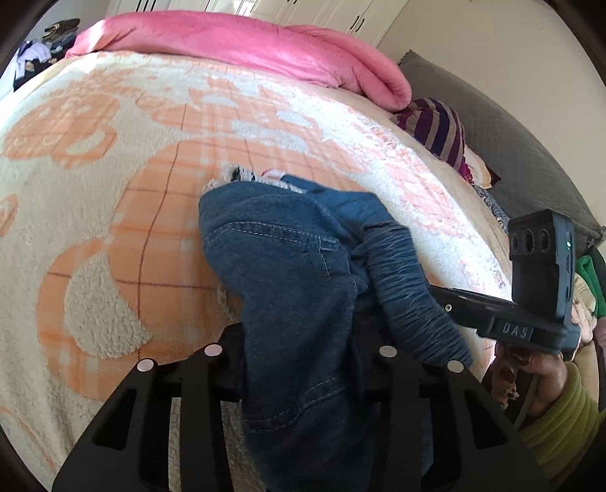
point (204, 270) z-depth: 13.5 centimeters
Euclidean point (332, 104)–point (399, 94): 78.7 centimeters
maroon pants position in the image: not in frame
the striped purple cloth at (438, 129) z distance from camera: 85.0 centimeters
